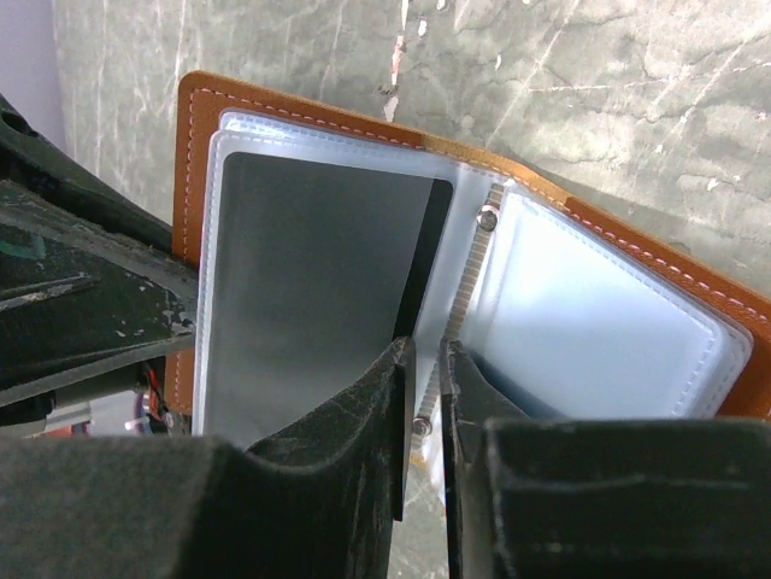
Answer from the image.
- How far is the card holder at 727,314 displaced sideways from the gripper fingers?
- 5.6 centimeters right
